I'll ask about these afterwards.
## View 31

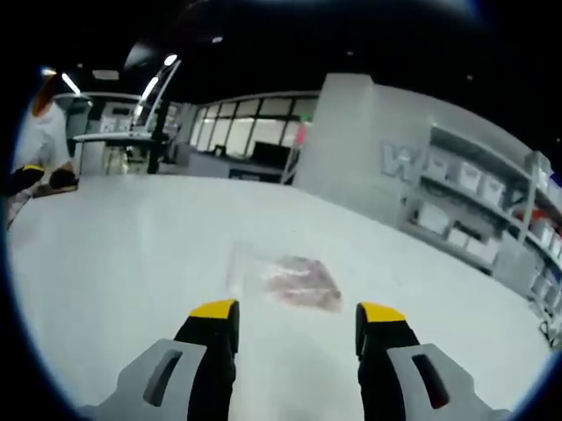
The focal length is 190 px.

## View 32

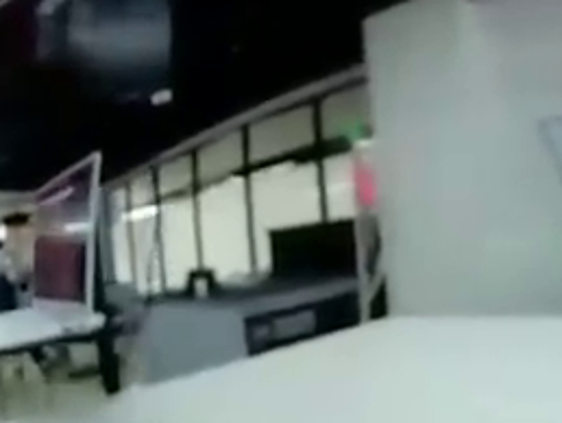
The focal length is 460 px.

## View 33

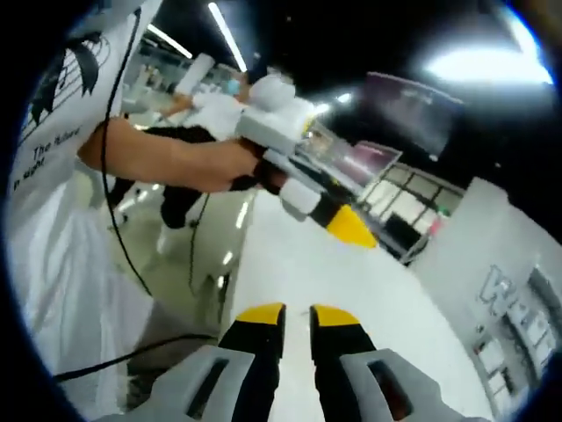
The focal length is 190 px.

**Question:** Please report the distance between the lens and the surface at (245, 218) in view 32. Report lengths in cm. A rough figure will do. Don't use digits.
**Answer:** four hundred eighty-two centimetres

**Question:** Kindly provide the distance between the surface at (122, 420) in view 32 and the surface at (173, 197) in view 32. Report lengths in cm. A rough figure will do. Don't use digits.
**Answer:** five hundred twenty centimetres

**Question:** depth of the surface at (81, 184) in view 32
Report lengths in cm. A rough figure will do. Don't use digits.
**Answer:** seventy centimetres

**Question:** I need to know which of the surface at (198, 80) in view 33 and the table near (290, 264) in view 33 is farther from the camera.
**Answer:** the surface at (198, 80) in view 33

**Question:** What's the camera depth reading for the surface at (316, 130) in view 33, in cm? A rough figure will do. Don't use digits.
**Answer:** four hundred eighty-nine centimetres

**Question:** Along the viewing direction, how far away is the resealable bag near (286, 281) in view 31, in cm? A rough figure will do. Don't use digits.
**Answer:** twenty-one centimetres

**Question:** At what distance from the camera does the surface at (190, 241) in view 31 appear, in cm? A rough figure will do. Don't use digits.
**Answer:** twenty-three centimetres

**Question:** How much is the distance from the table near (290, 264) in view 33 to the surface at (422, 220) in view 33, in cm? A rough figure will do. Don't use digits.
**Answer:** four hundred ten centimetres

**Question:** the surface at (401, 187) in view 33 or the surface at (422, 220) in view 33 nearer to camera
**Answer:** the surface at (422, 220) in view 33

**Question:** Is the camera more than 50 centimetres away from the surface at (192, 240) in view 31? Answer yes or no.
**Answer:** no

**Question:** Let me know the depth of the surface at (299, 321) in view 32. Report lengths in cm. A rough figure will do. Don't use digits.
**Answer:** two hundred fifty-nine centimetres

